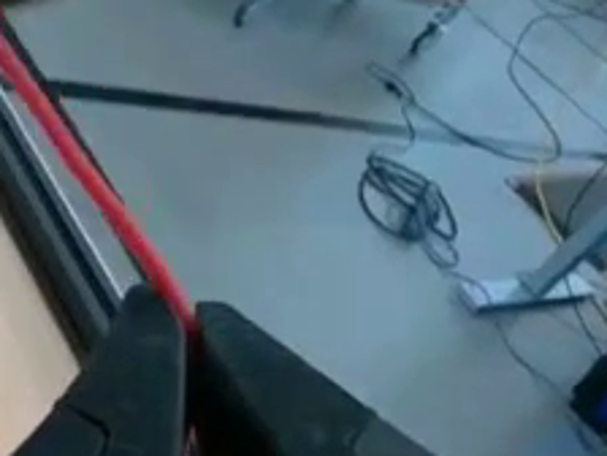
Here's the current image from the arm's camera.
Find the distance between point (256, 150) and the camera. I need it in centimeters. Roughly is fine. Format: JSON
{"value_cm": 232}
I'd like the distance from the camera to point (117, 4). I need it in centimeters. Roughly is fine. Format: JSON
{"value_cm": 250}
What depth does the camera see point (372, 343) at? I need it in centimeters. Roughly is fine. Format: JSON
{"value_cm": 197}
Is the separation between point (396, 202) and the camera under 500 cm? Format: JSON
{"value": true}
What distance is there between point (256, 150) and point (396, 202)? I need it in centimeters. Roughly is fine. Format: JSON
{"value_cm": 49}
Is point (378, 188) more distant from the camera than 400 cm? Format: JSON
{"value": false}
